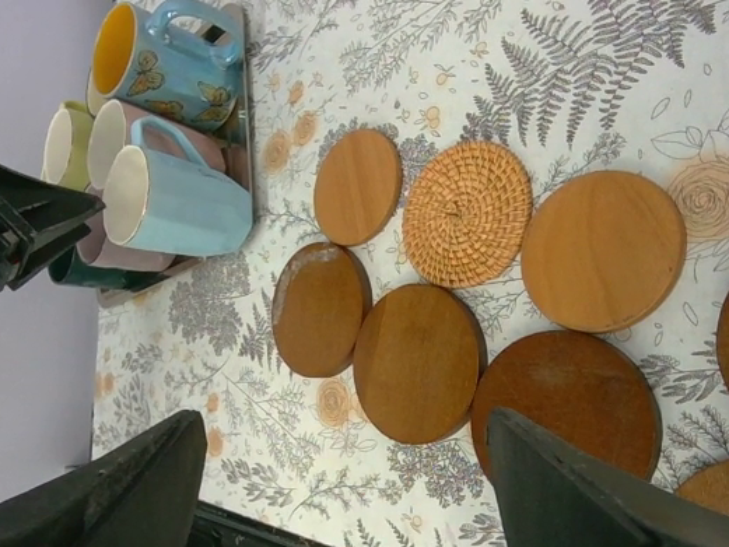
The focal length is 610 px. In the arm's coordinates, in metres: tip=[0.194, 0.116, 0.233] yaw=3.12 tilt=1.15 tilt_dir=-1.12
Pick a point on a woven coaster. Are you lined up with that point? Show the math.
Woven coaster: pixel (468, 210)
Going straight down, the gripper lands at: (670, 399)
Offset right in the image: about -0.117 m
Offset up in the image: about 0.122 m
Image right, in the arm's axes = (cos(yaw), sin(yaw)) = (cos(3.12), sin(3.12)) = (-1.000, 0.022)
Image up, in the arm's axes = (-sin(yaw), cos(yaw)) = (-0.022, -1.000)
Move = offset right * image right + offset up * image up = -0.117 * (-1.000, 0.022) + 0.122 * (-0.022, -1.000) = (0.114, -0.125) m
New position = tip + move = (0.194, 0.116) + (0.114, -0.125) = (0.308, -0.009) m
Length of the move = sqrt(0.114^2 + (-0.125)^2) = 0.169 m
Lined up (within 0.02 m)? 0.169 >= 0.02, so no
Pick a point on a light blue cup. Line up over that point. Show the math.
Light blue cup: pixel (179, 209)
Going straight down, the gripper lands at: (670, 399)
Offset right in the image: about -0.332 m
Offset up in the image: about 0.152 m
Image right, in the arm's axes = (cos(yaw), sin(yaw)) = (cos(3.12), sin(3.12)) = (-1.000, 0.022)
Image up, in the arm's axes = (-sin(yaw), cos(yaw)) = (-0.022, -1.000)
Move = offset right * image right + offset up * image up = -0.332 * (-1.000, 0.022) + 0.152 * (-0.022, -1.000) = (0.329, -0.159) m
New position = tip + move = (0.194, 0.116) + (0.329, -0.159) = (0.523, -0.043) m
Length of the move = sqrt(0.329^2 + (-0.159)^2) = 0.365 m
Lined up before the move (within 0.02 m)? 0.365 >= 0.02, so no
